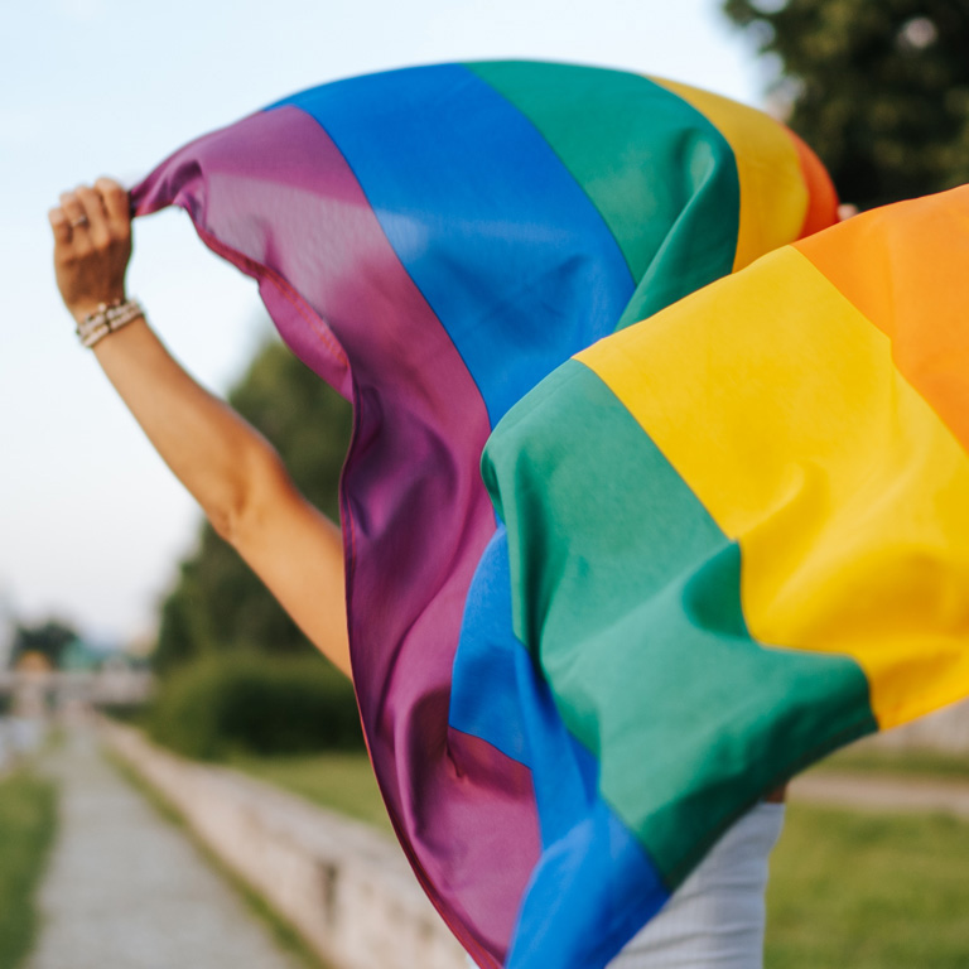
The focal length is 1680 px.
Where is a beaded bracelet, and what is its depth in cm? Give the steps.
Pixel: (107, 321)
Edge pixels: (77, 336), (139, 303)
Size in the image = √((139 - 77)² + (336 - 303)²) = 70 px
Actual size ≈ 6.7 cm
Distance = focal length × actual size / size in the image = 1680 × 6.7 / 70 = 160.8 cm
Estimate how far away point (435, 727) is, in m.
1.347
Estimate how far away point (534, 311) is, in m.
1.443
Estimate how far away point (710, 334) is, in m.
1.233
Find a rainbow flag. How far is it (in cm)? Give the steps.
Pixel: (430, 366)
Edge pixels: (462, 70), (601, 965)
Size in the image = √((601 - 462)² + (965 - 70)²) = 906 px
Actual size ≈ 75.6 cm
Distance = focal length × actual size / size in the image = 1680 × 75.6 / 906 = 140.2 cm
